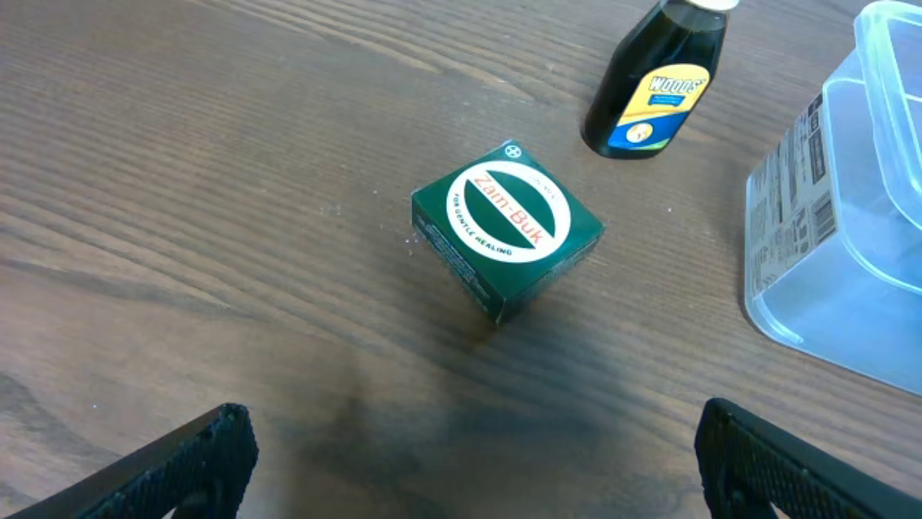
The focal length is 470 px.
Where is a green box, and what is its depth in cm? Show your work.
Position in the image: (507, 228)
Opposite edges: (457, 169), (552, 278)
Span in pixels = √((552 - 457)² + (278 - 169)²) = 145 px
True span ≈ 6.6 cm
Depth = focal length · true span / span in pixels = 470 · 6.6 / 145 = 21.4 cm
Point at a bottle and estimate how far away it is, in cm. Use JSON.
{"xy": [656, 87], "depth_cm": 22.8}
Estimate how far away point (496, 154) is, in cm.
22.7
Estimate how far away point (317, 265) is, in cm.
21.3
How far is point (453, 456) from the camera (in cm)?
17.9
